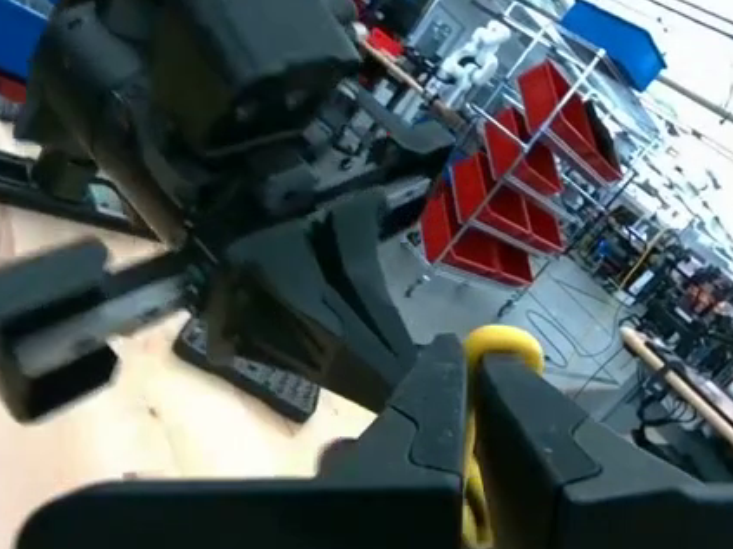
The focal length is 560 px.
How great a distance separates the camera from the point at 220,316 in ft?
0.606

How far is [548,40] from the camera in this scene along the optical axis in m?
3.240

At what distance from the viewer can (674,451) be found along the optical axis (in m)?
2.267

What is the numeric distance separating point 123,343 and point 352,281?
41.1 cm

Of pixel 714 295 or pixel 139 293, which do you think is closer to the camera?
pixel 139 293

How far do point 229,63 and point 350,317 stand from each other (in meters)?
0.083

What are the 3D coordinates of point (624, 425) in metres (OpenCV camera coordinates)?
(1.323, 0.772, 2.763)

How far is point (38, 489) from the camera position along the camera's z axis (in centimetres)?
38.6

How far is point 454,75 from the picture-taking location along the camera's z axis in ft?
11.286

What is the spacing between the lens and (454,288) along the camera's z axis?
3.868 meters

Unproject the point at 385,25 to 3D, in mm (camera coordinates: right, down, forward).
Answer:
(161, -1991, 4437)

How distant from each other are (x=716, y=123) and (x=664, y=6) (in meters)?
1.196

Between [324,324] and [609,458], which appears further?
[324,324]

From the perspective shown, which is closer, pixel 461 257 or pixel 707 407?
pixel 707 407

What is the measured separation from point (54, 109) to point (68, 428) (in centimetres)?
27.8

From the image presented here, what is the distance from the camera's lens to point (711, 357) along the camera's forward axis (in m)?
2.600

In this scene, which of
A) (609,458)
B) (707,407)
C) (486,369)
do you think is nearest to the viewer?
(609,458)

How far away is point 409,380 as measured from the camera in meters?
0.084

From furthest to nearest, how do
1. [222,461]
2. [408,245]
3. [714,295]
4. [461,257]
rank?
[714,295] > [408,245] > [461,257] > [222,461]

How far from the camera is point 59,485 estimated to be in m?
0.395

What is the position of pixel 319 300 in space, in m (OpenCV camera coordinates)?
(-0.014, 0.008, 0.181)

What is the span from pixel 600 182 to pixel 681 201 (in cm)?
137.5

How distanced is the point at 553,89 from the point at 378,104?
122.9 centimetres
